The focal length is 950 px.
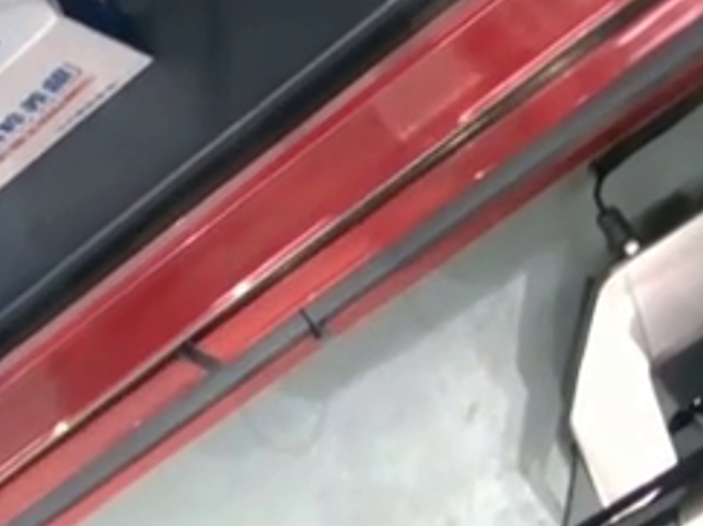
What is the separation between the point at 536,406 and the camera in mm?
1140

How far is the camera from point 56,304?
255mm

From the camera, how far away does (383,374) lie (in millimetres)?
1139

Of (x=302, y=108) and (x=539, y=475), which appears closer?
(x=302, y=108)

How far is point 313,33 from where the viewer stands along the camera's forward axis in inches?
9.49

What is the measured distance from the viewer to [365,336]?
1132 mm

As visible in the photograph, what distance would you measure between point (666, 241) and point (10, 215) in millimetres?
769

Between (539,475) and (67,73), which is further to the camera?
(539,475)

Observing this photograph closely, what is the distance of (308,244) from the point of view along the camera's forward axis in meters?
0.277

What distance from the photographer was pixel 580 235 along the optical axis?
1106mm

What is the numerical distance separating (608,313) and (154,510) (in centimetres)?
60.9

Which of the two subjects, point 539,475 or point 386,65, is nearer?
point 386,65

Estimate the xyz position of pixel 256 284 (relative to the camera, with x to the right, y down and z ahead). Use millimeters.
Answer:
(-29, 6, 280)

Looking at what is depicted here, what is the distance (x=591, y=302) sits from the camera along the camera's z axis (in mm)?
948

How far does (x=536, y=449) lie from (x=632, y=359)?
26.0 centimetres

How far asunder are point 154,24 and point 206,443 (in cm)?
96.3

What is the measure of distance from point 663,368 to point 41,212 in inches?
30.77

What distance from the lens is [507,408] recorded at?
1142 mm

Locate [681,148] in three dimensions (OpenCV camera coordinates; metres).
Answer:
(0.355, -0.125, 1.068)

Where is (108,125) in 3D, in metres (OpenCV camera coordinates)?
(-0.066, -0.037, 0.249)

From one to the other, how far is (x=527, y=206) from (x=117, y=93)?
2.934 ft
